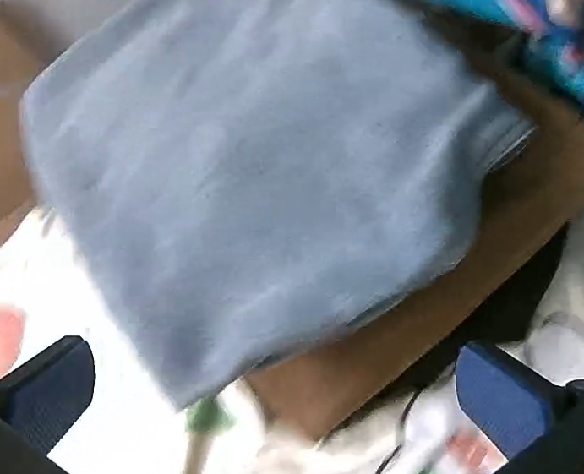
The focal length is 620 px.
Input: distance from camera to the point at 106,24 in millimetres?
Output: 431
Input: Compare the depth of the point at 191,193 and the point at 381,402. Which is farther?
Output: point at 381,402
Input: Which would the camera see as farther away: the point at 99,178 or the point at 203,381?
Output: point at 99,178
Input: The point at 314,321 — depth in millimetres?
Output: 302
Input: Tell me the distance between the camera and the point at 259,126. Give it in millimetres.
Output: 363
